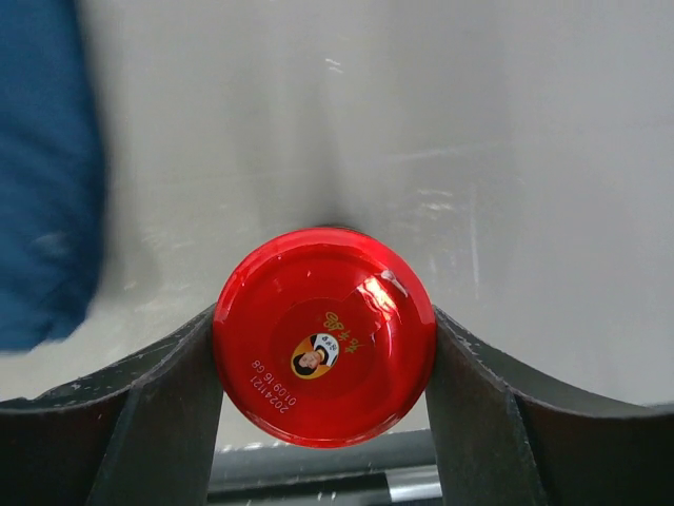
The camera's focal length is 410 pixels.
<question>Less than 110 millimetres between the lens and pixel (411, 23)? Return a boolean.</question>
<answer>False</answer>
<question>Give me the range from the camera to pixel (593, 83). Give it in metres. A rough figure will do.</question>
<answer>In camera coordinates, pixel (593, 83) has a depth of 0.24 metres.</answer>
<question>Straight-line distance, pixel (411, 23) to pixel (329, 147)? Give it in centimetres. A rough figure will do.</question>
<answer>distance from pixel (411, 23) to pixel (329, 147) is roughly 9 centimetres</answer>
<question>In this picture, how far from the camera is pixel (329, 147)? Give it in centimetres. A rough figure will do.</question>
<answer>Along the camera's viewing axis, pixel (329, 147) is 25 centimetres out.</answer>
